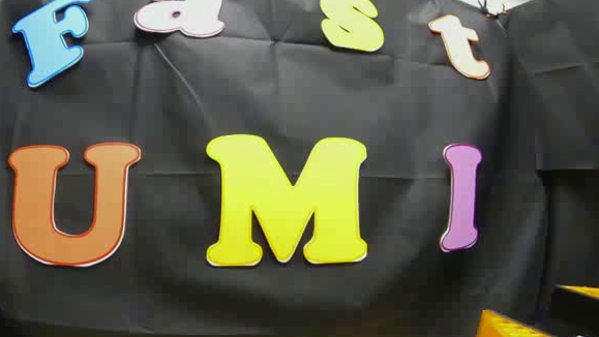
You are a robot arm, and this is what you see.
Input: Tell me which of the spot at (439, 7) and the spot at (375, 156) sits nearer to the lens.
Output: The spot at (375, 156)
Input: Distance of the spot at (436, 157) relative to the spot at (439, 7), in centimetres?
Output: 56.6 cm
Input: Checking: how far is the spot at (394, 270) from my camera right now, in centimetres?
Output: 67.4 cm
